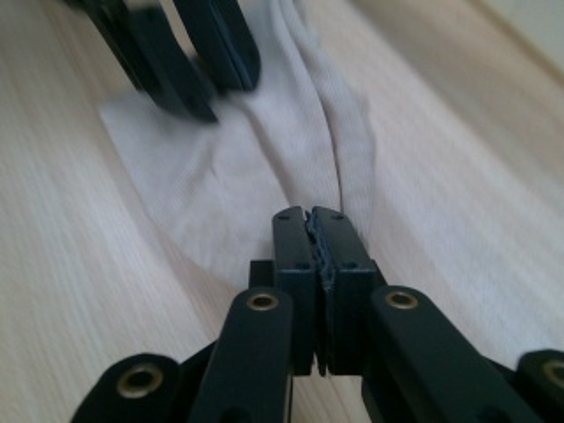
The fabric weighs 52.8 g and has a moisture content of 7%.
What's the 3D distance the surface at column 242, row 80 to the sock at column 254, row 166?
~28 mm

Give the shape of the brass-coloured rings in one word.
Round

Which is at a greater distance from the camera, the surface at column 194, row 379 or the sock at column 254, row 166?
The sock at column 254, row 166

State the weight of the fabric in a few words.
52.8 g

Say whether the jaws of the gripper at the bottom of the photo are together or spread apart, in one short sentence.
The jaws are together.

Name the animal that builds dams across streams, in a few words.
The beaver

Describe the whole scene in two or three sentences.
A piece of pale, ribbed fabric lies on a light wood-grain surface. A black gripper with brass-coloured rings reaches in from the bottom, and another dark gripper is over the fabric at the top left. The picture is slightly blurry.

